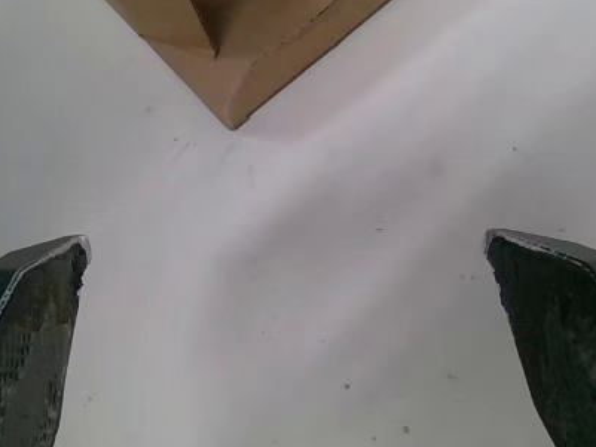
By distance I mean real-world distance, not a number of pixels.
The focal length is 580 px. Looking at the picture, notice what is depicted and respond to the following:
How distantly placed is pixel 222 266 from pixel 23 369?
86 millimetres

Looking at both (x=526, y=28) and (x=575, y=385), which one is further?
(x=526, y=28)

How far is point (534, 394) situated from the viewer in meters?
0.092

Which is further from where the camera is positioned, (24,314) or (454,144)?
(454,144)

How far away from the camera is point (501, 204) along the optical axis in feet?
0.465

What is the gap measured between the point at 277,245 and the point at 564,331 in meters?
0.084

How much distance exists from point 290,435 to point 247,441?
0.034 ft

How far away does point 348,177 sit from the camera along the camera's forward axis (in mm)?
157

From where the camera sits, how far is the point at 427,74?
164 millimetres

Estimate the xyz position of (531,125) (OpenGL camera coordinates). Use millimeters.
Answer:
(58, 25, -149)

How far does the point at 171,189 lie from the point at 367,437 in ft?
0.293

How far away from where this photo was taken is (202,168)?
0.171 m

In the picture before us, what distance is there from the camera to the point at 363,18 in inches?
6.96

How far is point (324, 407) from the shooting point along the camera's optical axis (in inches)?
5.15

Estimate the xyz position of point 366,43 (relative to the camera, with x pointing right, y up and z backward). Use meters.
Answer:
(0.020, 0.054, -0.174)

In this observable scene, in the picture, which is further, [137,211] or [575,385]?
[137,211]

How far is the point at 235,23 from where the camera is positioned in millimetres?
190

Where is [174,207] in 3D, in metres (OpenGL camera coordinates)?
(-0.036, 0.005, -0.168)

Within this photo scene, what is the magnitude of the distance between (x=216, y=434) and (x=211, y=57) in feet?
0.376

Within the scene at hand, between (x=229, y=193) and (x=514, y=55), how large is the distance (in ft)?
0.285

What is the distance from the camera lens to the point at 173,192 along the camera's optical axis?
17.0cm
